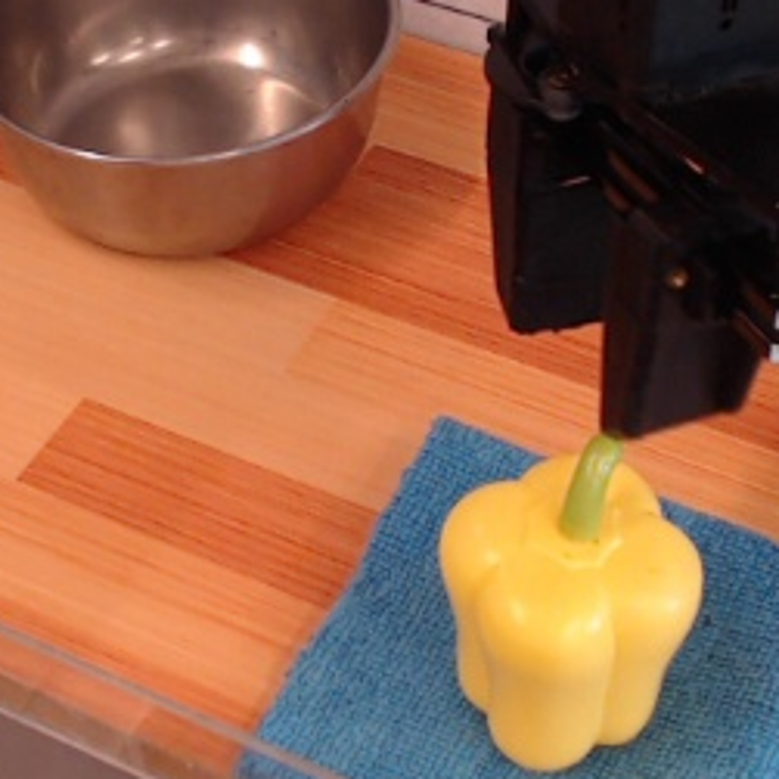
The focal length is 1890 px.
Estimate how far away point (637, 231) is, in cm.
29.8
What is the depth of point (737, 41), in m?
0.298
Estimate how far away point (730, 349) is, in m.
0.324
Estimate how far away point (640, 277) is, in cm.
30.0
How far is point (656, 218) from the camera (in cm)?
29.5
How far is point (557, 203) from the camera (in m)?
0.345
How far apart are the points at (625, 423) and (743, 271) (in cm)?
4.3
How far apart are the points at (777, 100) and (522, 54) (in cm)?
5.8
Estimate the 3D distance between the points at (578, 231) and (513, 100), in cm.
3.2
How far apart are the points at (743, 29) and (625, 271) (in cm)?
4.2
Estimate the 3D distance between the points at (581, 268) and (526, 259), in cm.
1.3
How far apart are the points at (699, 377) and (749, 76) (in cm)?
5.4
